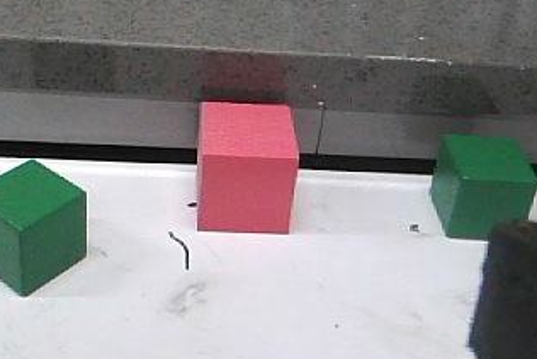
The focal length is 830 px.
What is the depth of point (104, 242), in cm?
51.3
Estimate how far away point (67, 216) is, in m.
0.470
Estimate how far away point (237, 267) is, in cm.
50.1
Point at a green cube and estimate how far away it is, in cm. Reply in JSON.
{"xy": [28, 213], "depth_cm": 45.7}
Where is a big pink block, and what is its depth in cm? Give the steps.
Location: (247, 153)
Edge pixels: (248, 104), (248, 232)
Size in pixels = 232 - 104 = 128 px
True size ≈ 8.1 cm
Depth = focal length * true size / size in pixels = 830 * 8.1 / 128 = 52.5 cm
